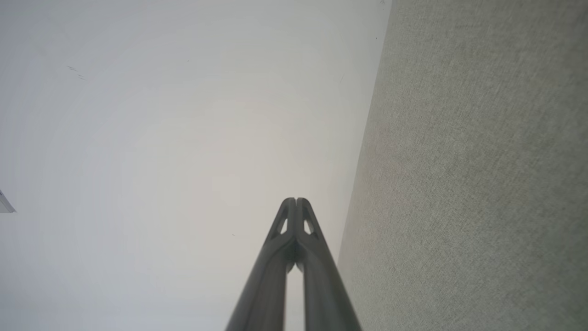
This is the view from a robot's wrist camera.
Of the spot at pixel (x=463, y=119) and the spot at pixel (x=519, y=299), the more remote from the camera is the spot at pixel (x=463, y=119).
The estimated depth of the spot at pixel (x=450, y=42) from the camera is 17.8 cm.
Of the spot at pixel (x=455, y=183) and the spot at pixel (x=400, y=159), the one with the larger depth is the spot at pixel (x=400, y=159).
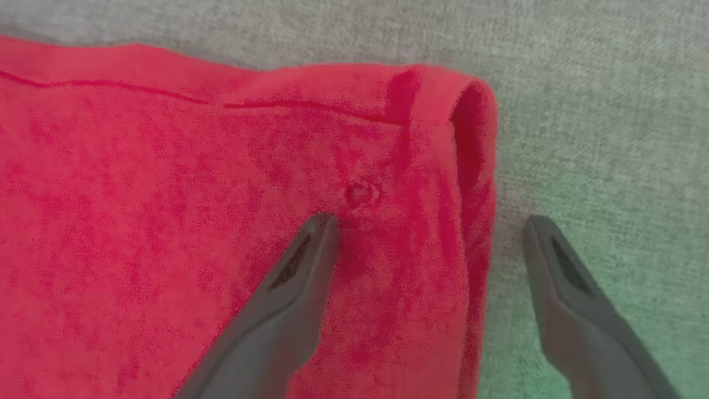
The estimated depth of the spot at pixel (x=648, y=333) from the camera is 10.7 cm.
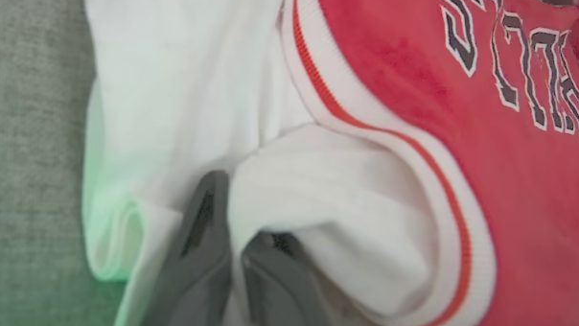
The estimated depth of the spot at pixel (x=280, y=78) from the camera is 12.5 cm.
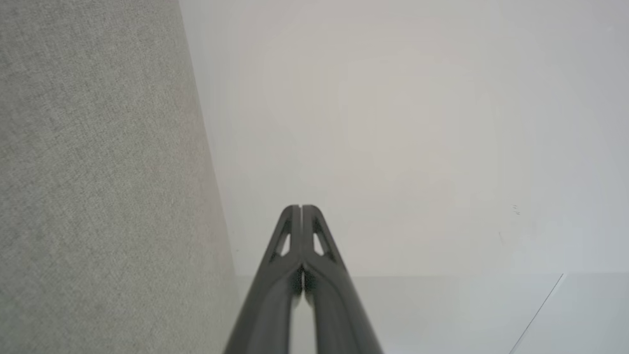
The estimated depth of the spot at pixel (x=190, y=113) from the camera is 35.1 cm.
